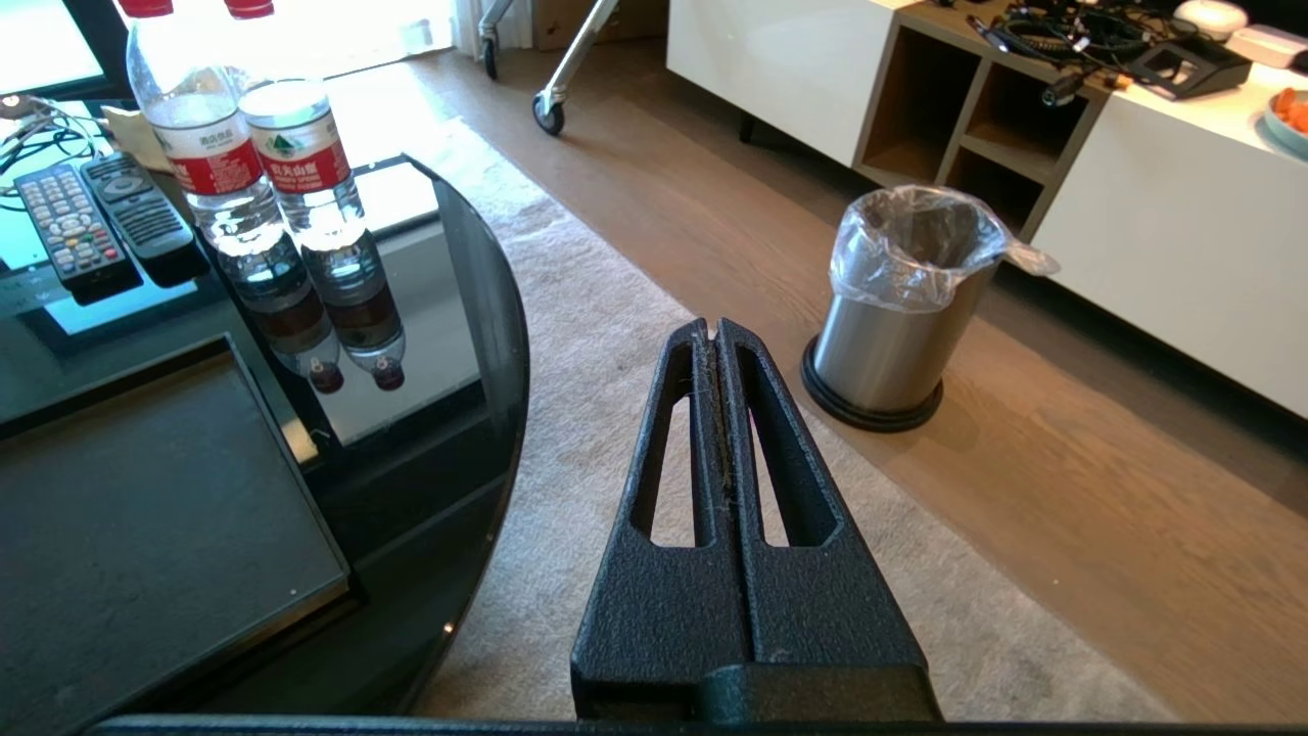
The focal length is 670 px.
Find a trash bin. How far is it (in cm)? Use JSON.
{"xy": [899, 308], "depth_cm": 82.2}
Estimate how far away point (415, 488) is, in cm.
42.9
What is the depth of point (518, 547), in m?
0.878
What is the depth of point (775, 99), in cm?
144.1
